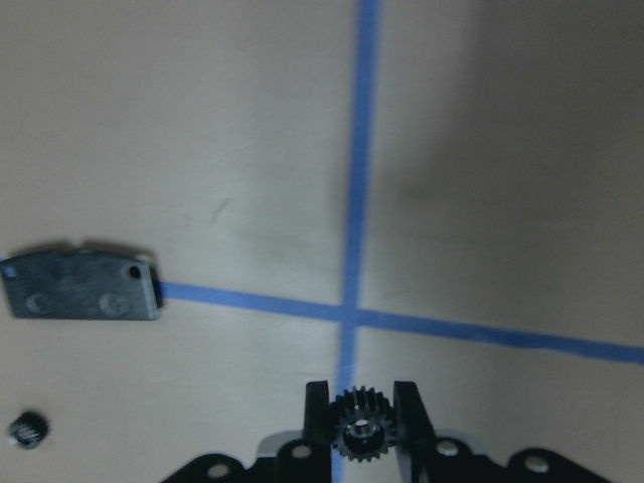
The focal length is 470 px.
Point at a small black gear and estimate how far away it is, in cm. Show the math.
Location: (363, 430)
Opposite edges: (361, 389), (365, 459)
Size in pixels = √((365 - 361)² + (459 - 389)²) = 70 px
Physical size ≈ 2.2 cm
Depth = focal length × physical size / size in pixels = 470 × 2.2 / 70 = 14.8 cm
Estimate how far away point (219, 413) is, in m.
0.283
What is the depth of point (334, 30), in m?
0.207
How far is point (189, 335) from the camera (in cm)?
26.8
